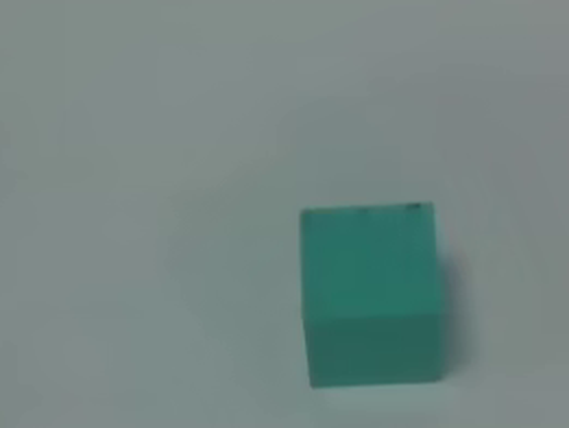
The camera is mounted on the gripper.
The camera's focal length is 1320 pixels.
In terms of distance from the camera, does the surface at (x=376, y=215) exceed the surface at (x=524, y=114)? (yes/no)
No.
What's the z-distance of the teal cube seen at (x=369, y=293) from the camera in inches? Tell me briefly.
Around 15.2 in.
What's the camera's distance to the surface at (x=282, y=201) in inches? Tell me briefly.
That's 17.9 in.
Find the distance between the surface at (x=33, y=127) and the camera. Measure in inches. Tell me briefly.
Looks like 19.1 in.
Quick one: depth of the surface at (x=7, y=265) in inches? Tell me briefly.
Estimated at 17.5 in.
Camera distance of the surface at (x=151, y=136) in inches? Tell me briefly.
About 18.9 in.
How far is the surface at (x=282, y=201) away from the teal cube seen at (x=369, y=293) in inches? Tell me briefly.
~3.1 in
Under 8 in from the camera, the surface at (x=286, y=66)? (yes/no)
No.
